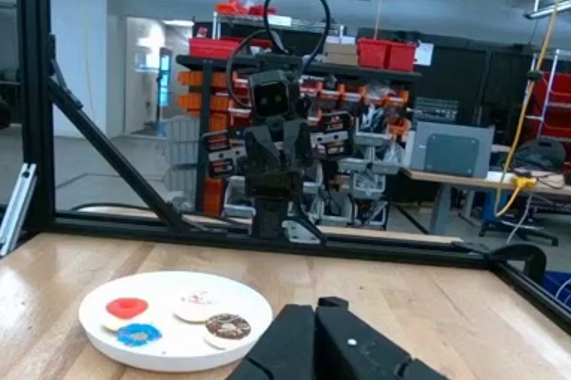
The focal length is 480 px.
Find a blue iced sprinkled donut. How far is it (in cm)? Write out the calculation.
Pixel: (137, 334)
Endpoints: (117, 335), (160, 335)
Size in the image = 160 − 117 = 43 px
Real size ≈ 3.9 cm
Distance from the camera = focal length × real size ÷ size in the image = 480 × 3.9 ÷ 43 = 43.5 cm
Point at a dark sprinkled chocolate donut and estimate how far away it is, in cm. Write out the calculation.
Pixel: (227, 327)
Endpoints: (206, 326), (249, 326)
Size in the image = 249 − 206 = 43 px
Real size ≈ 4.3 cm
Distance from the camera = focal length × real size ÷ size in the image = 480 × 4.3 ÷ 43 = 48.0 cm
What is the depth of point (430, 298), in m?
0.637
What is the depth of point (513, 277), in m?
0.711
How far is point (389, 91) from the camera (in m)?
2.230
